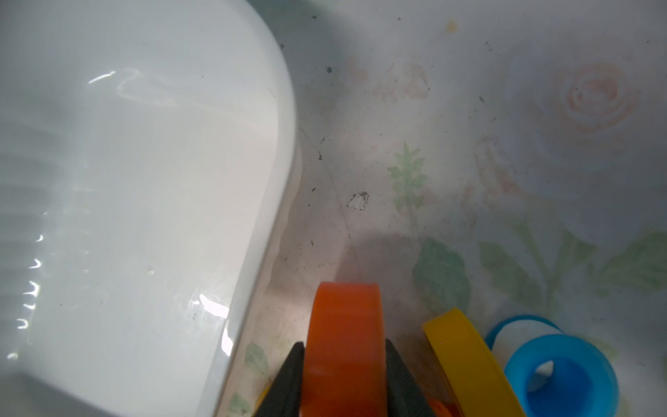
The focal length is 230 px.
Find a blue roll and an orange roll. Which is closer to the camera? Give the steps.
Blue roll: pixel (562, 375), depth ~ 12.9 cm
Orange roll: pixel (343, 325), depth ~ 8.2 cm
Comparison: 8.2 < 12.9
Closer: orange roll
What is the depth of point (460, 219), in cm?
13.7
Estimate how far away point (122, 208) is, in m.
0.14
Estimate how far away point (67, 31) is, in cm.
11.0
